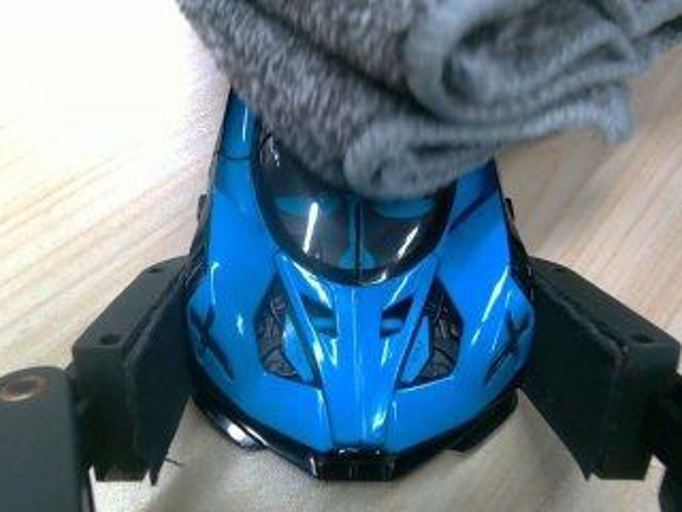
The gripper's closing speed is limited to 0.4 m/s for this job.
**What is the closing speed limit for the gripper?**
The gripper's closing speed limit is 0.4 m/s.

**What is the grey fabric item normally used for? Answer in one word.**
Cleaning

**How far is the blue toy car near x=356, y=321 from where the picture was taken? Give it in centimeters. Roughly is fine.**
8

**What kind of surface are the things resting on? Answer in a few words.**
A light wood-grain surface

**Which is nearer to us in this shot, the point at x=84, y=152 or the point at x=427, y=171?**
point at x=427, y=171

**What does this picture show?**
A gripper's two black jaws are on either side of a blue and black toy car that is partly covered by a folded grey cloth.

